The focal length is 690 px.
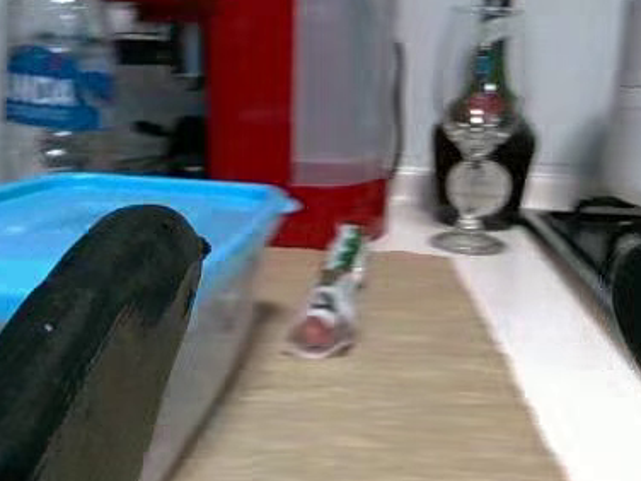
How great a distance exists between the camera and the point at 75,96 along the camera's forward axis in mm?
395

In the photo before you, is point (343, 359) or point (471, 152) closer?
point (343, 359)

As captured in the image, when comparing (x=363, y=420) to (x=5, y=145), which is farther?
(x=5, y=145)

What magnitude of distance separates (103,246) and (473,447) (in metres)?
0.216

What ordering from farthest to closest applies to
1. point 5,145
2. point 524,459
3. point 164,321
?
1. point 5,145
2. point 524,459
3. point 164,321

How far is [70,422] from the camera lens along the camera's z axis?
63 millimetres

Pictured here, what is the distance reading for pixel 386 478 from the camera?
24.4 cm

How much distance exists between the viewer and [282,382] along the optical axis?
31.2cm

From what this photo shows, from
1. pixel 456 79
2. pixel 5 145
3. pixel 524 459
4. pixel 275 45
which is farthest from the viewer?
pixel 456 79

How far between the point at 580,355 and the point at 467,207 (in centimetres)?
25.6

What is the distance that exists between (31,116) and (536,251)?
0.388 metres

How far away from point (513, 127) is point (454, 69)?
0.080 metres

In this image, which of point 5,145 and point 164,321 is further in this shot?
point 5,145

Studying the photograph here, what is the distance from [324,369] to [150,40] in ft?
1.226

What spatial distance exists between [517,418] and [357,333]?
0.105m

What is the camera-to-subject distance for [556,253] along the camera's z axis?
0.540m

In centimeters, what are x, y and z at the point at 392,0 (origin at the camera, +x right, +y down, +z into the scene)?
(5.8, -19.2, 54.3)

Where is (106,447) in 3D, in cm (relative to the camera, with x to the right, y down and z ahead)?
(-2.1, 2.0, 7.2)

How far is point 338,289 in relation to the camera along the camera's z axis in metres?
0.354

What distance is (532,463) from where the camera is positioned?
256mm

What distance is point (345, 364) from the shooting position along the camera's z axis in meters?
0.334

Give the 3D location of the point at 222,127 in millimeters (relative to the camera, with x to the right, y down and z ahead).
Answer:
(-73, -85, 521)

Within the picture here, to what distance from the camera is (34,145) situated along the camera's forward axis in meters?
0.400
